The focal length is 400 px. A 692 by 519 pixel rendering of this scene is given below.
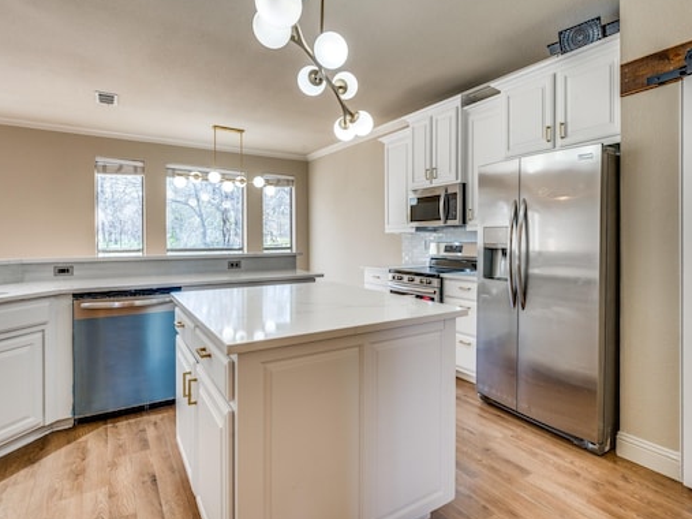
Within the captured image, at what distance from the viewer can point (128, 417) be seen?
293 cm

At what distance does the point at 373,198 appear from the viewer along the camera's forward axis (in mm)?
5220

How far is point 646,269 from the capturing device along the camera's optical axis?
2008mm

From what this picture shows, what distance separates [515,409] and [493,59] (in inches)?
103

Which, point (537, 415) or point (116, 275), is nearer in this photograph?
point (537, 415)

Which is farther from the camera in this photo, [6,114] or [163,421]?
[6,114]

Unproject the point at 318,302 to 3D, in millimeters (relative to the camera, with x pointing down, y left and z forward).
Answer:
(201, 121, 1892)

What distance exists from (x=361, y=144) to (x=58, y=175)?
151 inches

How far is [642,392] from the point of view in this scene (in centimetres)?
205

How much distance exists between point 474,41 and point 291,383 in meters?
2.67

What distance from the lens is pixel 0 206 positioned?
4996mm

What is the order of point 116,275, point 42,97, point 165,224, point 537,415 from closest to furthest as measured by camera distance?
1. point 537,415
2. point 116,275
3. point 42,97
4. point 165,224

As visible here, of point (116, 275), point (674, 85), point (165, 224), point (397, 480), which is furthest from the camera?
point (165, 224)

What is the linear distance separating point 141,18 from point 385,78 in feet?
6.09

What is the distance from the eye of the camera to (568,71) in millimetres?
2425

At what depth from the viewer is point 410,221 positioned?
4.08 meters

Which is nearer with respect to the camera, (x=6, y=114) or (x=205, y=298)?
(x=205, y=298)

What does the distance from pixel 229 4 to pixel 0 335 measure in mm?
2304

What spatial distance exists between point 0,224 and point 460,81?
5.42 metres

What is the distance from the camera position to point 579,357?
2.19m

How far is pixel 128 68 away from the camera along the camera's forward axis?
343 cm

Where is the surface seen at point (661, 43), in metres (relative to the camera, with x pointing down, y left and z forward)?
(-1.13, -1.65, 1.90)

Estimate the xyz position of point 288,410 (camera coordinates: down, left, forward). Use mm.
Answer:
(491, 181, 1328)
